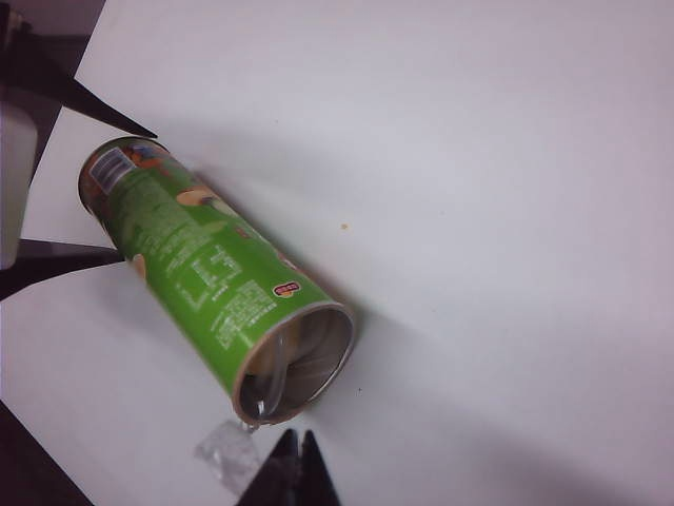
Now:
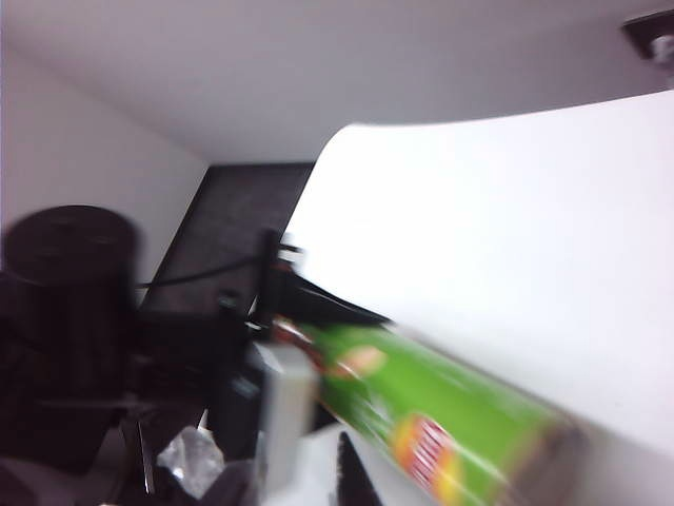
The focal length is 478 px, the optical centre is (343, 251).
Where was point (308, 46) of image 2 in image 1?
out of view
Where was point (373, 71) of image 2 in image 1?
out of view
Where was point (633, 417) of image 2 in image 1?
[458, 227]
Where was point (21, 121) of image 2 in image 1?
out of view
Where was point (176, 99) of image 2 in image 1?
out of view
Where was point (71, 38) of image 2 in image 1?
out of view
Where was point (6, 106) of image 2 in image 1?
out of view
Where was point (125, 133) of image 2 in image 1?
out of view
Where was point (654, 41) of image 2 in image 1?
out of view
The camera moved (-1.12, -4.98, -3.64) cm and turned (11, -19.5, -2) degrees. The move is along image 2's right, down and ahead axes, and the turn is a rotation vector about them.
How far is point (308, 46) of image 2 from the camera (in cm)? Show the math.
Same point in image 1: out of view, so can't triangulate
Depth ≈ 113.6 cm
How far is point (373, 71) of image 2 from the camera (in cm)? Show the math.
Same point in image 1: out of view, so can't triangulate
Depth ≈ 112.2 cm
